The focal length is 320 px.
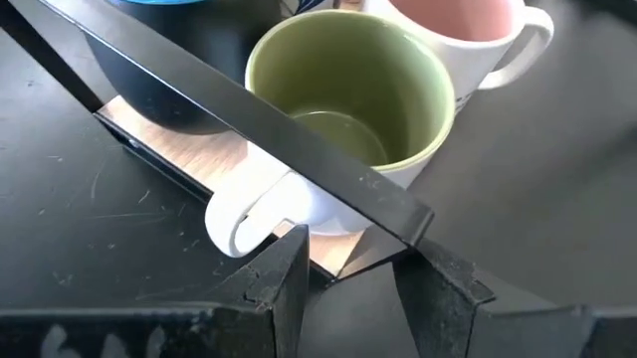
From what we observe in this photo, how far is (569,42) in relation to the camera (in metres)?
0.40

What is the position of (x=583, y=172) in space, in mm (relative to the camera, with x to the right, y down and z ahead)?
(261, -10, 317)

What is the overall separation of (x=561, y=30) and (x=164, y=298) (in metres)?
0.53

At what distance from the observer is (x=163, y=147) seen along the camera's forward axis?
19.7cm

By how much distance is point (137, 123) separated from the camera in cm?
20.0

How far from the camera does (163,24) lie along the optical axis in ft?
0.42

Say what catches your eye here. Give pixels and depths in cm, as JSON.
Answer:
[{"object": "dark bar", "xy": [250, 110], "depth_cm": 8.7}]

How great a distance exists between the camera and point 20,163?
238 mm

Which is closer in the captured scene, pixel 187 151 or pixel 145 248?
pixel 187 151

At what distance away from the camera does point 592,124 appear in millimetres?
347

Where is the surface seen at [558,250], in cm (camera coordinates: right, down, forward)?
(20.6, 5.9, 27.7)

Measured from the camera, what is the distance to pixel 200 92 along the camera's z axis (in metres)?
0.09

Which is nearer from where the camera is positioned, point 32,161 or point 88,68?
point 32,161

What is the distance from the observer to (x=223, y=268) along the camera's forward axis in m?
0.23

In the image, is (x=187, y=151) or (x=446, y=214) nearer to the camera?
(x=187, y=151)

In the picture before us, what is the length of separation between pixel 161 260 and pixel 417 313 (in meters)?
0.20

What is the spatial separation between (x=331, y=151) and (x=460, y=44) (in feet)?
0.38

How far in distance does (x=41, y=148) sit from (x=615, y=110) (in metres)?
0.56
